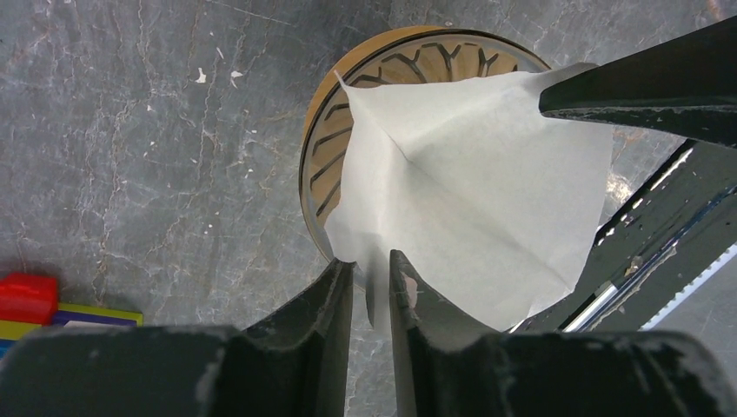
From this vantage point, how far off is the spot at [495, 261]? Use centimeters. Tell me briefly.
The spot at [495, 261] lies at roughly 16.2 cm from the camera.
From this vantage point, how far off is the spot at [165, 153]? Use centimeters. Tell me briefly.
The spot at [165, 153] lies at roughly 28.8 cm from the camera.
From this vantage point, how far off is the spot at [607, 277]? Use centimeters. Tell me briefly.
The spot at [607, 277] lies at roughly 36.4 cm from the camera.
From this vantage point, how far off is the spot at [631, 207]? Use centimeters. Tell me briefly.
The spot at [631, 207] lies at roughly 33.9 cm from the camera.
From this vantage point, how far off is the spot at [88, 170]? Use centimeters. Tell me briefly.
The spot at [88, 170] lies at roughly 28.8 cm from the camera.
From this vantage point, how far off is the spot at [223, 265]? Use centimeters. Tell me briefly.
The spot at [223, 265] lies at roughly 32.7 cm from the camera.
